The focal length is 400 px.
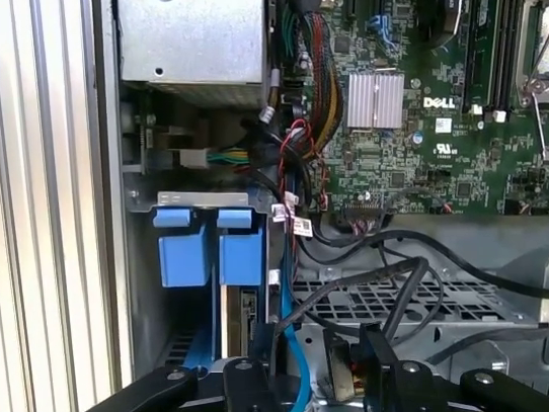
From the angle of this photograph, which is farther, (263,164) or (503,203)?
(503,203)

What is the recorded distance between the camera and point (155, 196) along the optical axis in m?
0.209

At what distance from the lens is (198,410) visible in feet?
0.343

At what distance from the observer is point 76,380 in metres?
0.370

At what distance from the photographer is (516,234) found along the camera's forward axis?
0.355m

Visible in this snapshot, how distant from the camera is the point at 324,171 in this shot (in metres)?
0.329

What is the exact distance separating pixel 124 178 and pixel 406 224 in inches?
9.72

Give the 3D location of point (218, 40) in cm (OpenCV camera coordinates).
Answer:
(-2.4, -7.2, 17.7)

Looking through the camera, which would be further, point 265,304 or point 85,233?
point 85,233

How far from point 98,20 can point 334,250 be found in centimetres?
25.1

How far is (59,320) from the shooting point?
362 mm

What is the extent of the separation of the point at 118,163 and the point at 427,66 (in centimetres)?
25.4

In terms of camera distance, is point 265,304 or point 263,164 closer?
point 265,304

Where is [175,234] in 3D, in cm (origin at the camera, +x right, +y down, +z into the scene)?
(-5.0, 1.4, 20.4)

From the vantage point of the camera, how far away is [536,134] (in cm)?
33.0

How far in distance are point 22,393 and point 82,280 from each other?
12.5 cm

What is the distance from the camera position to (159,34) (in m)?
0.176
